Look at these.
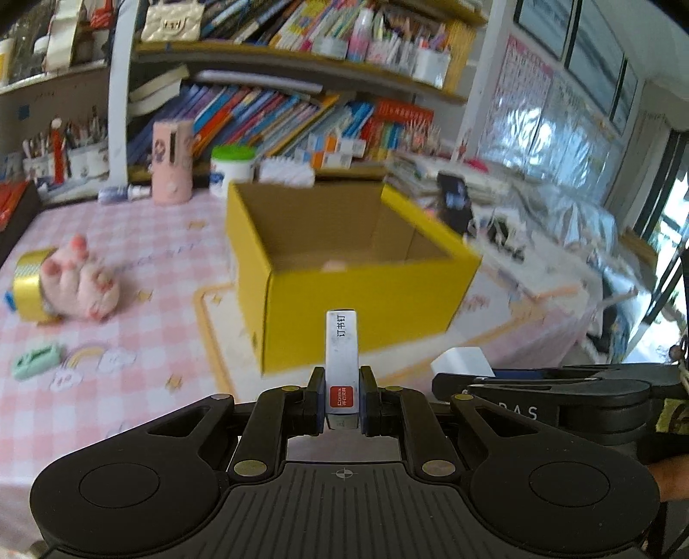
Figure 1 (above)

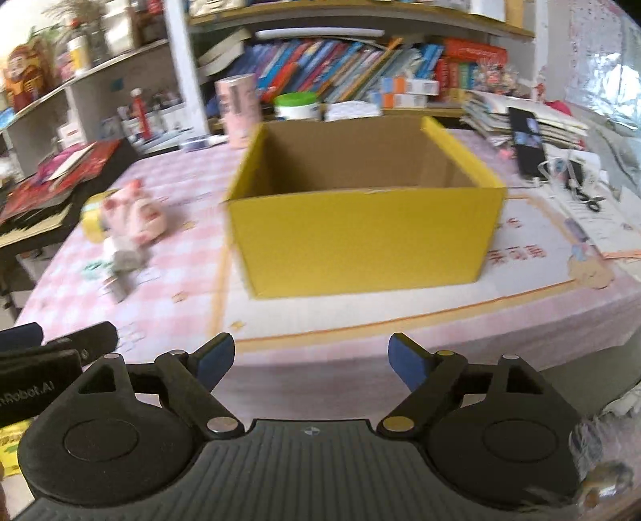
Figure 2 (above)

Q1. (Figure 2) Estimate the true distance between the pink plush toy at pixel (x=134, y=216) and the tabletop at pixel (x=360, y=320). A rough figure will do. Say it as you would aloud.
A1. Thirteen inches.

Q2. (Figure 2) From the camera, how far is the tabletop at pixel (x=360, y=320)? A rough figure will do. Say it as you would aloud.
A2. Eleven inches.

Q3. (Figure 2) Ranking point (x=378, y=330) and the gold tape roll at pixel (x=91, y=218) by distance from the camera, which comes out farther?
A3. The gold tape roll at pixel (x=91, y=218).

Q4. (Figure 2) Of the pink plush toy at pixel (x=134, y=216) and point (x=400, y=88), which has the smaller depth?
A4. The pink plush toy at pixel (x=134, y=216).

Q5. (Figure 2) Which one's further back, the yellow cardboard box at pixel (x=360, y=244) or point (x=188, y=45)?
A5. Point (x=188, y=45).

